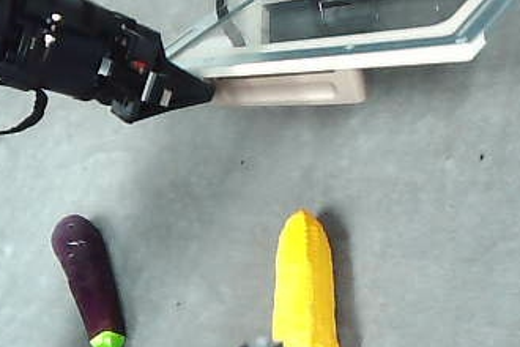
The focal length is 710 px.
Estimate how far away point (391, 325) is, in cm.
48.6
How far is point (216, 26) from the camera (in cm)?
61.4
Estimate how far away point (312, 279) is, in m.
0.498
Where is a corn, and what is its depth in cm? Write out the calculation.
Pixel: (304, 328)
Endpoints: (275, 302), (333, 297)
Size in the image = sqrt((333 - 275)^2 + (302 - 297)^2) = 58 px
True size ≈ 4.1 cm
Distance = focal length * true size / size in the image = 710 * 4.1 / 58 = 50.2 cm
